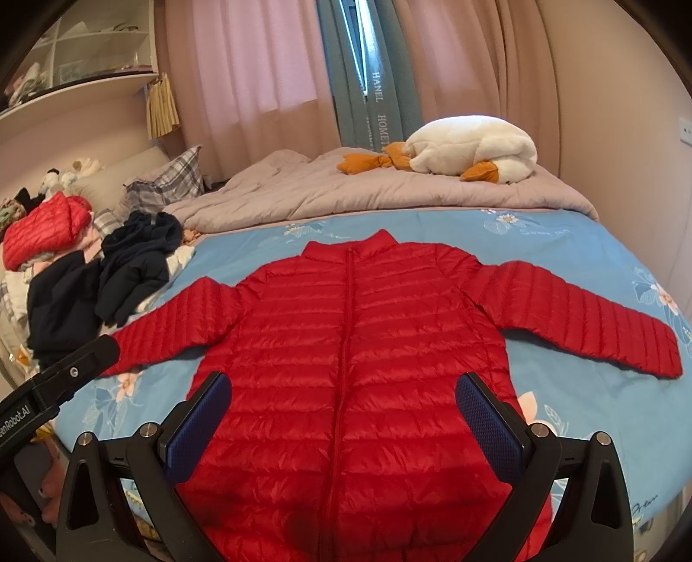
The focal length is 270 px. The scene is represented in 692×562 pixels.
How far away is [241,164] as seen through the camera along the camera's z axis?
4.674ft

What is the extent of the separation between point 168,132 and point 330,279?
1585mm

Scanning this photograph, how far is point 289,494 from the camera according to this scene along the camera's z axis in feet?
0.575

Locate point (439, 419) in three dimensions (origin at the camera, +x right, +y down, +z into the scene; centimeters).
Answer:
(9.0, 11.6, 22.5)

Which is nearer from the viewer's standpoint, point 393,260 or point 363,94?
point 393,260

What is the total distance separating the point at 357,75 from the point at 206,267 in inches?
47.47

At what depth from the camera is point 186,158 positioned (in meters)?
1.086

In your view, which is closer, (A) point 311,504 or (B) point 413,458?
(A) point 311,504

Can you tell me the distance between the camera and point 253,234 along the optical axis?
778 mm

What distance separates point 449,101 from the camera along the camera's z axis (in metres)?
1.036

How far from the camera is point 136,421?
0.917 feet

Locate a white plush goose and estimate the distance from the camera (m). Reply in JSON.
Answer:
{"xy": [472, 147], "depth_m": 0.675}

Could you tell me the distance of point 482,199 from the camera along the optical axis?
66.8cm

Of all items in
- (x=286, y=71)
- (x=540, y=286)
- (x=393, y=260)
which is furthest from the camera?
(x=286, y=71)

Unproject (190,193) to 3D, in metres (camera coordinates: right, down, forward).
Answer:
(-0.804, -0.539, 1.150)

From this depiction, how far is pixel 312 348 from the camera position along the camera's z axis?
331mm

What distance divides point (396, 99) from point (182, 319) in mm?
1373

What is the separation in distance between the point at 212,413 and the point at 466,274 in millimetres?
395

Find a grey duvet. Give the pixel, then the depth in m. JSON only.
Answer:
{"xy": [368, 189], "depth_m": 0.751}
